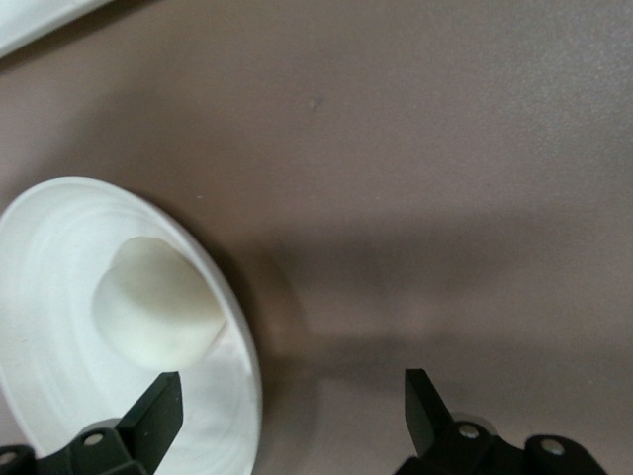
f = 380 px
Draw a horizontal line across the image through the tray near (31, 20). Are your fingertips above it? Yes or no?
No.
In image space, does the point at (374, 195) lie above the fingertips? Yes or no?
Yes.
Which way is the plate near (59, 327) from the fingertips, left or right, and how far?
From here, 6.2 inches left.
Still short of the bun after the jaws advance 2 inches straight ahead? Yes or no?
no
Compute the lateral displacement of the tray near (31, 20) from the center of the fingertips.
Just about 5.4 inches left.
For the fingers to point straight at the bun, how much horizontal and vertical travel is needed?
Move 2.7 inches left and 1.0 inches up to align with the bun.
